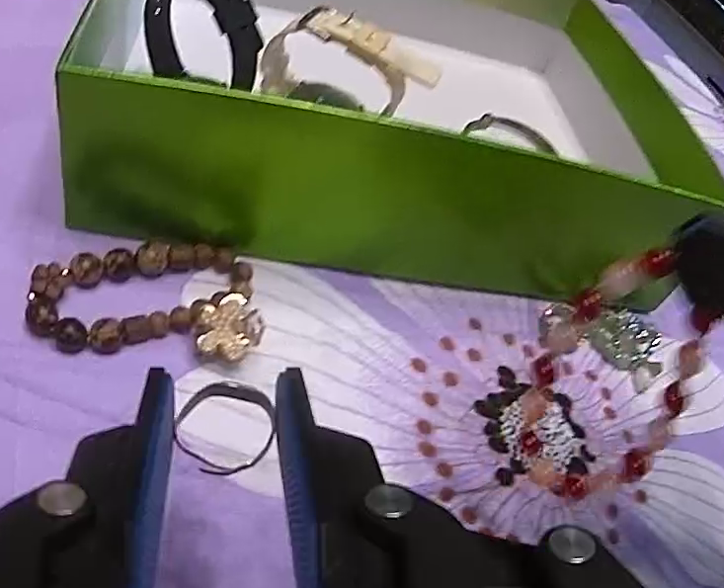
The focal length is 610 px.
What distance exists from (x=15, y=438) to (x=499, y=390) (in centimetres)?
17.0

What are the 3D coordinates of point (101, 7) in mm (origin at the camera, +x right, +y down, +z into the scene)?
(-91, -104, 187)

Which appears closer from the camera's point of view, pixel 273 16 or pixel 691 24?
pixel 273 16

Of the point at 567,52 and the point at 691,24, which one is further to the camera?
the point at 691,24

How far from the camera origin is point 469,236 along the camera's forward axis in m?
0.23

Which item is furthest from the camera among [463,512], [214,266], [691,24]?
[691,24]

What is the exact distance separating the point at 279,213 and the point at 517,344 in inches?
4.40

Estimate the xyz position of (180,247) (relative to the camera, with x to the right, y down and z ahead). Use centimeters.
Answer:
(-6.5, -1.6, 21.0)

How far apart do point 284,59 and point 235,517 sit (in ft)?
0.63

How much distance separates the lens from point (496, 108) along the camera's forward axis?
13.76 inches

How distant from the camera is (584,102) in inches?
13.90

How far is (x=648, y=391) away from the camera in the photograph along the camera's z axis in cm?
25.5

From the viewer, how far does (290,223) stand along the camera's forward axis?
0.21m

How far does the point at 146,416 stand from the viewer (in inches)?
3.94

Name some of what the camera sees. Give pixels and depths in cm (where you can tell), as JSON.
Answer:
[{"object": "green box", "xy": [378, 196], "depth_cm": 20.5}, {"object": "ring", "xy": [223, 426]}, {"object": "red bead bracelet", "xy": [630, 383]}]

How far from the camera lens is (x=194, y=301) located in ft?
0.66

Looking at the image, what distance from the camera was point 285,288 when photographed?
0.734ft

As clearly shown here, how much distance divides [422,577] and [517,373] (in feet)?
0.57
